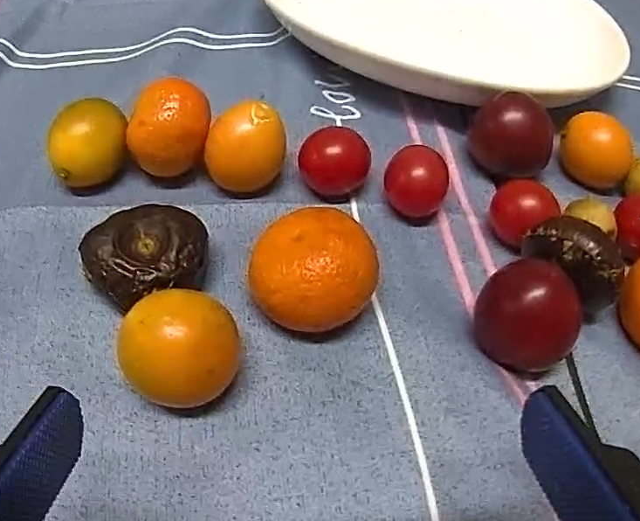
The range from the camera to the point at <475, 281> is 208 mm.
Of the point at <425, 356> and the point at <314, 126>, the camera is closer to the point at <425, 356>.
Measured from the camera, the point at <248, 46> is 308 mm away.
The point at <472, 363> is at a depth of 180 mm.
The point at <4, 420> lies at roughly 154 mm from the camera.
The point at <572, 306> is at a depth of 164 mm.
